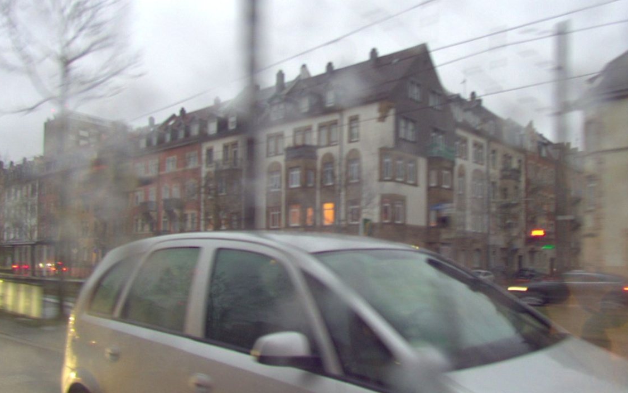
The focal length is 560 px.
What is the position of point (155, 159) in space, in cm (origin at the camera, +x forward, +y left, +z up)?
(7042, 1951, 436)

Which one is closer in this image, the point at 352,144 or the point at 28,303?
the point at 28,303

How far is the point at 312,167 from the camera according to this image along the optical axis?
51.0m

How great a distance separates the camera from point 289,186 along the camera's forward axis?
5220cm

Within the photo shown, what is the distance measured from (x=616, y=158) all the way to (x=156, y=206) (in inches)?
2053

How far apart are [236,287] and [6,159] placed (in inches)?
1986

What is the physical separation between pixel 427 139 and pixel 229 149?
71.7ft

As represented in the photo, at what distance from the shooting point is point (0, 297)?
13030 mm

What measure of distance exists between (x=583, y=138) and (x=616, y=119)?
253cm

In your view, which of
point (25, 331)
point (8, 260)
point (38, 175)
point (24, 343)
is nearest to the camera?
point (24, 343)

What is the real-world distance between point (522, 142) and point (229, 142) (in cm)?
3448

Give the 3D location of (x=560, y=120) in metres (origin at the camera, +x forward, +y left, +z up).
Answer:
(16.33, -7.27, 2.14)

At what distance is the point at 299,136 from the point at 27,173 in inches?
957

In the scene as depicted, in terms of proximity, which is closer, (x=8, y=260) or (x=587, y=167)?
(x=587, y=167)

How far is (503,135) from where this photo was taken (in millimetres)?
29947

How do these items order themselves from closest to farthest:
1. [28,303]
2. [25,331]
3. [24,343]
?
[24,343] < [25,331] < [28,303]

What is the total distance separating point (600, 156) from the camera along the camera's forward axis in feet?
113

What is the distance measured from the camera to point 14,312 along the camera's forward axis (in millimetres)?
12344

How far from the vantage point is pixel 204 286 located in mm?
3433

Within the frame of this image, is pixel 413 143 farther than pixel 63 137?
Yes

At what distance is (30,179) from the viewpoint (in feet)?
161

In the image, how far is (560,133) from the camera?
16.3 m

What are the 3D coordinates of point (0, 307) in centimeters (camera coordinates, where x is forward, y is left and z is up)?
(1298, 723, -252)
